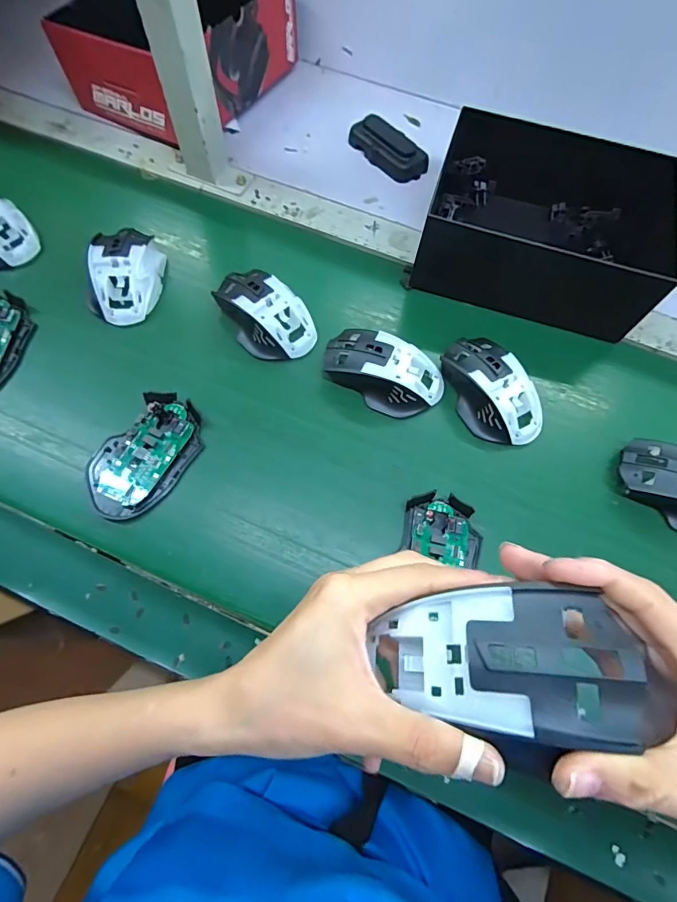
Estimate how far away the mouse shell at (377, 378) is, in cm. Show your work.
Edges: (336, 336), (433, 406)
Real size ≈ 11.4 cm
Size in the image = sqrt((433 - 336)^2 + (406 - 336)^2) = 120 px
Focal length ≈ 440 px
Distance from the camera = focal length * real size / size in the image = 440 * 11.4 / 120 = 41.8 cm
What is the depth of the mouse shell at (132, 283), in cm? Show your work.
Edges: (127, 228), (127, 327)
Real size ≈ 10.0 cm
Size in the image = 327 - 228 = 99 px
Distance from the camera = focal length * real size / size in the image = 440 * 10.0 / 99 = 44.4 cm
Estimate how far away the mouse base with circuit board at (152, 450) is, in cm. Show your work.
Edges: (190, 401), (99, 513)
Real size ≈ 12.6 cm
Size in the image = sqrt((190 - 99)^2 + (513 - 401)^2) = 144 px
Distance from the camera = focal length * real size / size in the image = 440 * 12.6 / 144 = 38.5 cm
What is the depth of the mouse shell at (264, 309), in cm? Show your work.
Edges: (242, 272), (293, 360)
Real size ≈ 10.0 cm
Size in the image = sqrt((293 - 242)^2 + (360 - 272)^2) = 102 px
Distance from the camera = focal length * real size / size in the image = 440 * 10.0 / 102 = 43.1 cm
